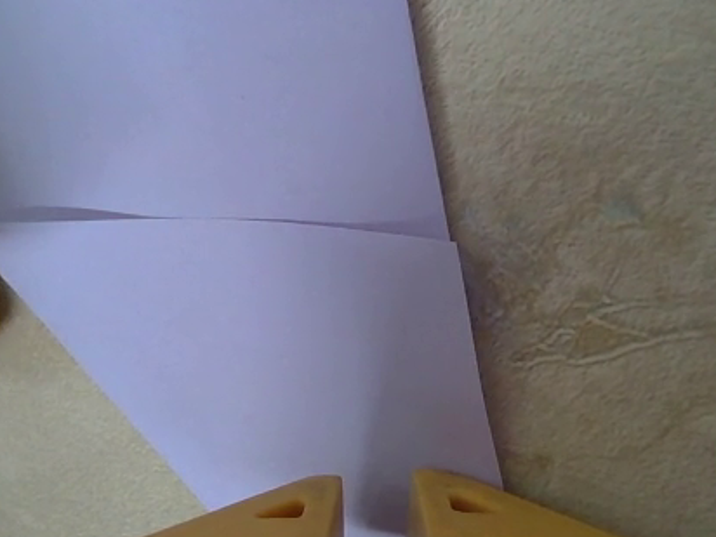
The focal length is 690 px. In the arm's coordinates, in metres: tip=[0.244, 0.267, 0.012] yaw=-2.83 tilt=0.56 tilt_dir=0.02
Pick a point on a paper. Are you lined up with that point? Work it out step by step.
Paper: at (165, 30)
Spot straight below the gripper: (386, 497)
Error right in the image: about -0.034 m
Error up in the image: about 0.061 m
Image right, in the arm's axes = (cos(yaw), sin(yaw)) = (cos(-2.83), sin(-2.83)) = (-0.952, -0.307)
Image up, in the arm's axes = (-sin(yaw), cos(yaw)) = (0.307, -0.952)
Move = error right * image right + error up * image up = -0.034 * (-0.952, -0.307) + 0.061 * (0.307, -0.952) = (0.051, -0.048) m
New position = tip + move = (0.244, 0.267) + (0.051, -0.048) = (0.295, 0.219) m
Distance to move = sqrt(0.051^2 + (-0.048)^2) = 0.070 m
Lined up (within 0.02 m)? 0.070 >= 0.02, so no
